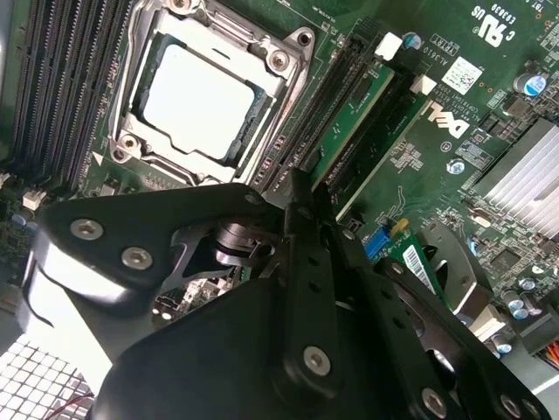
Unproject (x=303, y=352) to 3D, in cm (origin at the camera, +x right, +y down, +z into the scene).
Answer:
(0.5, 2.7, 6.5)

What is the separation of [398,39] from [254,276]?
101 mm

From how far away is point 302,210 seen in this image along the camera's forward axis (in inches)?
4.97

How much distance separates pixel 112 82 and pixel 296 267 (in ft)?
0.440

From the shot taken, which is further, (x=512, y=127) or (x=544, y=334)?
(x=544, y=334)

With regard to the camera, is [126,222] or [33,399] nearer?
[126,222]

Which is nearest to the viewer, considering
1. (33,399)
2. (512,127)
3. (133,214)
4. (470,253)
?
(133,214)

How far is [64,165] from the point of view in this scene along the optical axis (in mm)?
187

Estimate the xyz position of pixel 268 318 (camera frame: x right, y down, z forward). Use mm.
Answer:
(-2, 25, 79)

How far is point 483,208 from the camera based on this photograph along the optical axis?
175 mm

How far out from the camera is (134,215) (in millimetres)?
85

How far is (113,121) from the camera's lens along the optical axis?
0.561ft

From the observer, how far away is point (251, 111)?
0.519ft

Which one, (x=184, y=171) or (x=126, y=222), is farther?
(x=184, y=171)

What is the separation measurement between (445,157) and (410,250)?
49 mm

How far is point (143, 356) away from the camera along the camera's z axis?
0.195 ft

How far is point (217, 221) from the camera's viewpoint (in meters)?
0.104

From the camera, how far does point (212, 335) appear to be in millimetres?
69

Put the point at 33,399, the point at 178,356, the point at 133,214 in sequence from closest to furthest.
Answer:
the point at 178,356 < the point at 133,214 < the point at 33,399

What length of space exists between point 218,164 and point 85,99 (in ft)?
0.234

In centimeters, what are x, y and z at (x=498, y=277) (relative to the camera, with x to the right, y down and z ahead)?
(12.6, 4.0, 19.6)

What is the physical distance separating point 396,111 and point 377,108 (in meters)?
0.012

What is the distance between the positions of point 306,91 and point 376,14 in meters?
0.042
